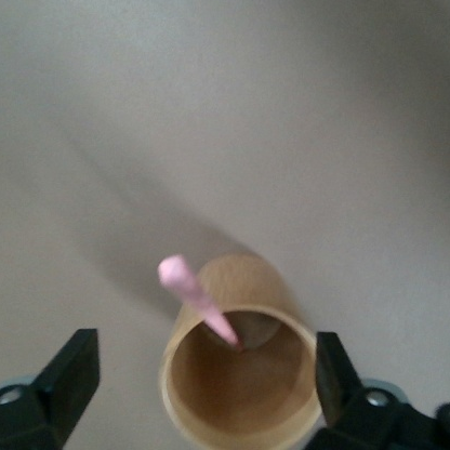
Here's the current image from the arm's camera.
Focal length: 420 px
Is the pink-tipped chopstick at 198,302 left or right of the gripper, and by how much? -> Just about 3 millimeters to the left.
Is the tan cup at 238,391 left or right of the gripper, and by how much? -> Just about 12 millimeters to the right.
How far away does the pink-tipped chopstick at 198,302 sit from the point where this was shot? -> About 146 millimeters from the camera.
Does pointing the jaws straight at the pink-tipped chopstick at 198,302 require an upward or a downward shift in the gripper camera image? -> Should be up.
Determine the axial distance between the fingertips and the tan cup at 238,391. -> 88 millimeters or so.
